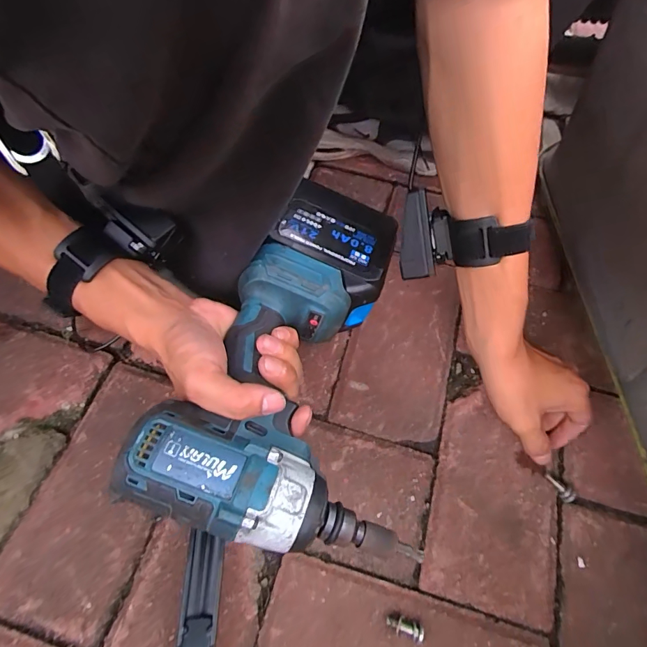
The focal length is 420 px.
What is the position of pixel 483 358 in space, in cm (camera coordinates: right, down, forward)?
(12.9, 2.8, 33.6)

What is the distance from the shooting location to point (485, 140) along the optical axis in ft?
0.86

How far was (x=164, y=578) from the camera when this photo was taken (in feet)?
1.14

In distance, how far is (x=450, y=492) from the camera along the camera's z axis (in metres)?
0.39

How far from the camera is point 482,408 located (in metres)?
0.43

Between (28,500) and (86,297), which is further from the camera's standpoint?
(28,500)

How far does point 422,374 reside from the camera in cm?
44.7

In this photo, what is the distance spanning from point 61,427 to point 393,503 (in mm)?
327

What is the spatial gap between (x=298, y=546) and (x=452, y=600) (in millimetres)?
194

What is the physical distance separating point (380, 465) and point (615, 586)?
8.67 inches

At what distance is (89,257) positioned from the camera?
0.30 meters

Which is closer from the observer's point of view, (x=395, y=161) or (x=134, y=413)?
(x=134, y=413)

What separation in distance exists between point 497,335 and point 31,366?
447 mm

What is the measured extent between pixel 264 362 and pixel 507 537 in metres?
0.28

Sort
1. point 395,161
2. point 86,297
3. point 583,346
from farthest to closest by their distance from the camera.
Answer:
point 395,161, point 583,346, point 86,297

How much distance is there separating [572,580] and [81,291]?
0.46 m

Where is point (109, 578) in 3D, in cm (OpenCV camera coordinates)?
(-17.9, 21.4, 35.0)

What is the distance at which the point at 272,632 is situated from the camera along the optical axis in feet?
1.09

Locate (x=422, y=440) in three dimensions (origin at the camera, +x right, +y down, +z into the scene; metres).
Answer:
(0.100, 0.117, 0.419)

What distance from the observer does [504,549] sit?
1.203ft

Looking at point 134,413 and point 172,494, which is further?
point 134,413

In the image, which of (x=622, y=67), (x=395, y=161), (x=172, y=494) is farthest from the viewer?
(x=395, y=161)

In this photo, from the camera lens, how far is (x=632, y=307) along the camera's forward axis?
1.147ft
